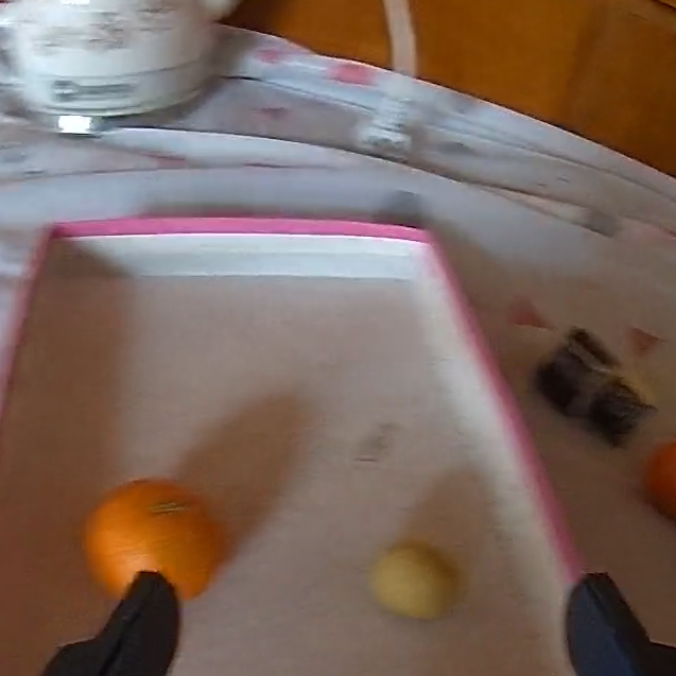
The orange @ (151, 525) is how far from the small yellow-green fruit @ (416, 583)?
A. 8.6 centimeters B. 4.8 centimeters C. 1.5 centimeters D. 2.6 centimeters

A

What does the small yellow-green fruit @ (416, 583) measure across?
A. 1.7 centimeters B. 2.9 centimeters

B

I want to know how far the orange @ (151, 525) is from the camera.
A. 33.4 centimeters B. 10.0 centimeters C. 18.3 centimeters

C

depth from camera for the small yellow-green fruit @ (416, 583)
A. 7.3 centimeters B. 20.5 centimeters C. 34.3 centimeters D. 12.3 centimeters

B

